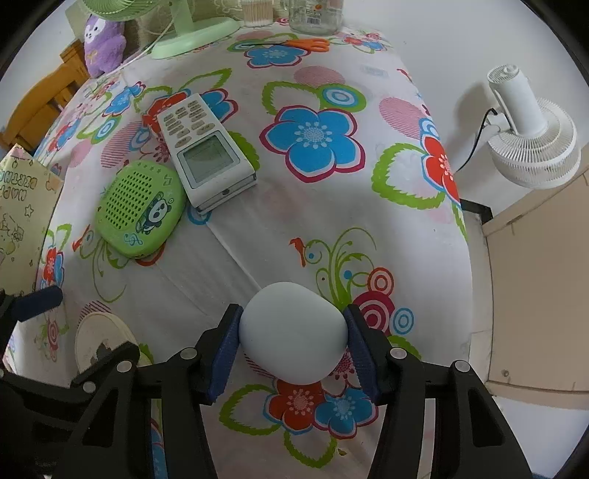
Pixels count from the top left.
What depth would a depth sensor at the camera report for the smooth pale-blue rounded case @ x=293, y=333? I'd say 102 mm.
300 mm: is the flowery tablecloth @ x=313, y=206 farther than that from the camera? no
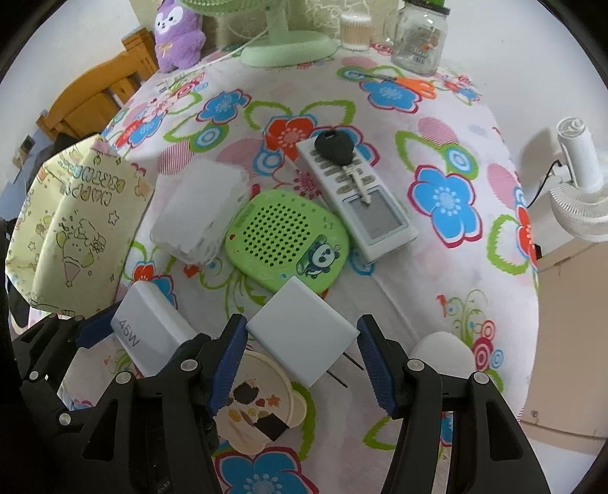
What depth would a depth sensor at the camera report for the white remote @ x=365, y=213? I'd say 161 mm.
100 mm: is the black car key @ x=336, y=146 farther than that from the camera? yes
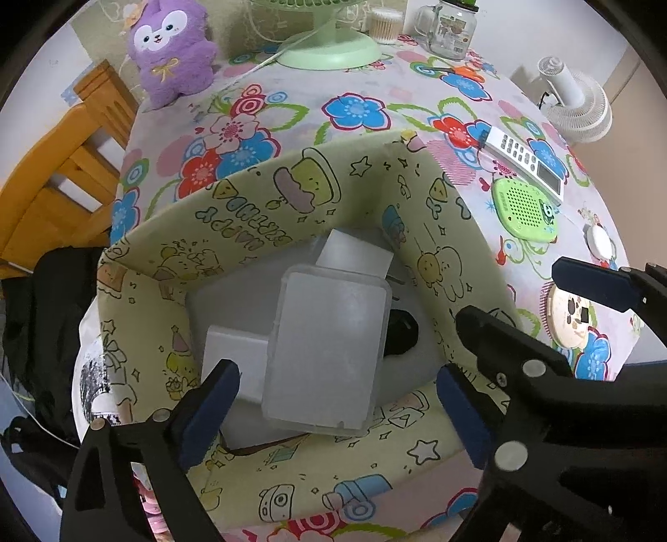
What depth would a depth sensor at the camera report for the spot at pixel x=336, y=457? I'd say 105 mm.
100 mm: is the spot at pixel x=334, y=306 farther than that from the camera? yes
